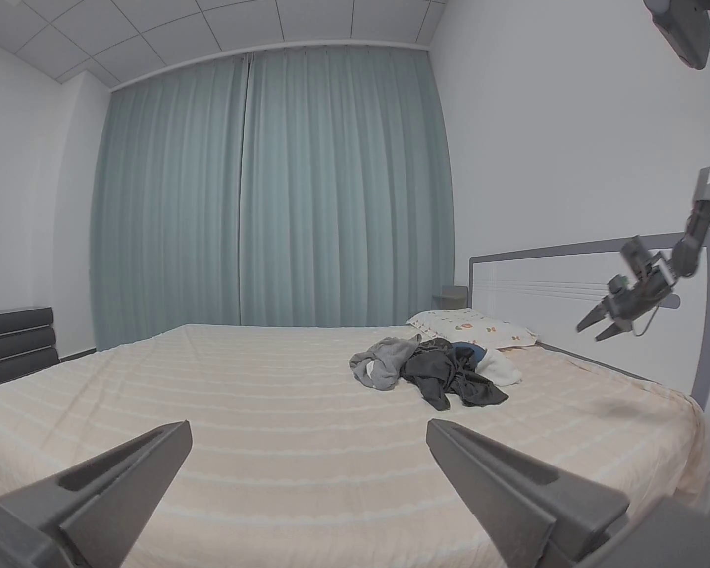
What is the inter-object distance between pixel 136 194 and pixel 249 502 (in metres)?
2.590

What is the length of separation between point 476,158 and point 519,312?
1059 mm

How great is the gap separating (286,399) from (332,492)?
1.073ft

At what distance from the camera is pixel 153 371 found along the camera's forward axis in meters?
0.657

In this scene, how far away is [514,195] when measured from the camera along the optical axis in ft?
4.240

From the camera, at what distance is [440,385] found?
65.9 centimetres

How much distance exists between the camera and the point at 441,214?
2.044 meters

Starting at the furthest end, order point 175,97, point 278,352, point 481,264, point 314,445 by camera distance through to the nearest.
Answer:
point 175,97 → point 481,264 → point 278,352 → point 314,445

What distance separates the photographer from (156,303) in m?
1.781

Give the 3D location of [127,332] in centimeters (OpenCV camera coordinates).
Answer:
(-205.1, 42.7, 174.6)

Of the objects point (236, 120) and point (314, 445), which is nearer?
point (314, 445)

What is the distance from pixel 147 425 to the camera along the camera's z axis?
37.9cm

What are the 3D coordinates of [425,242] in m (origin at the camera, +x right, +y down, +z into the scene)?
(0.561, -0.324, 2.034)

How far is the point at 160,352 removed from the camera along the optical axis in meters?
0.865

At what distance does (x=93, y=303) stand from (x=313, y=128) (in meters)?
2.633

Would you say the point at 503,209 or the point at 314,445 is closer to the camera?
the point at 314,445

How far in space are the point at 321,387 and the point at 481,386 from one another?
0.447 metres

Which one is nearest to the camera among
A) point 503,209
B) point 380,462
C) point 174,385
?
point 380,462

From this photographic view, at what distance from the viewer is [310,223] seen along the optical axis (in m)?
1.914

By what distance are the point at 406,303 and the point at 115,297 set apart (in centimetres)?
260.4

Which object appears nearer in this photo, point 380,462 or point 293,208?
point 380,462

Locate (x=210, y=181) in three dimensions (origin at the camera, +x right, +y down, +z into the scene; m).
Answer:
(-1.148, -0.866, 1.816)

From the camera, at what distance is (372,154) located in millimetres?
1960
